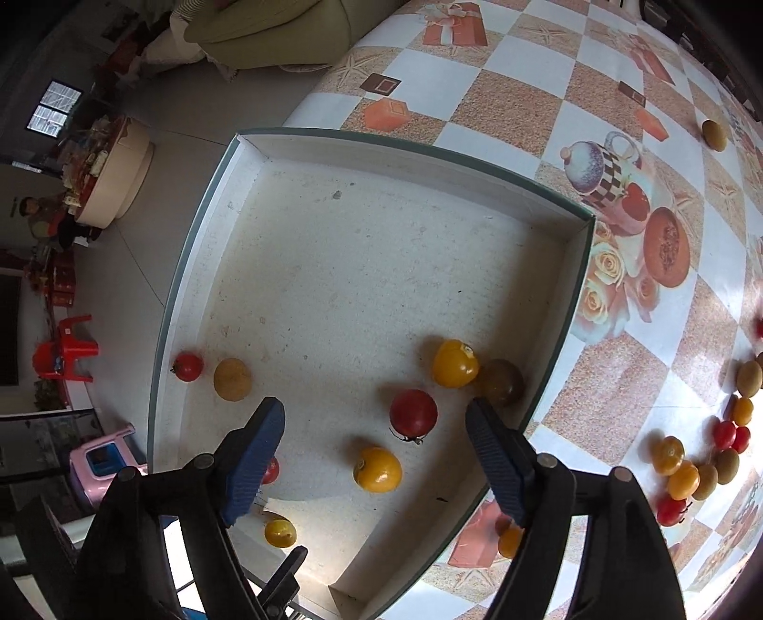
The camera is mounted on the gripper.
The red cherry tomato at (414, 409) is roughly 2.2 cm across.
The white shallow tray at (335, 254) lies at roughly 15.9 cm from the camera.
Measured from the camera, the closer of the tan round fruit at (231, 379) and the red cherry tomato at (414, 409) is the red cherry tomato.
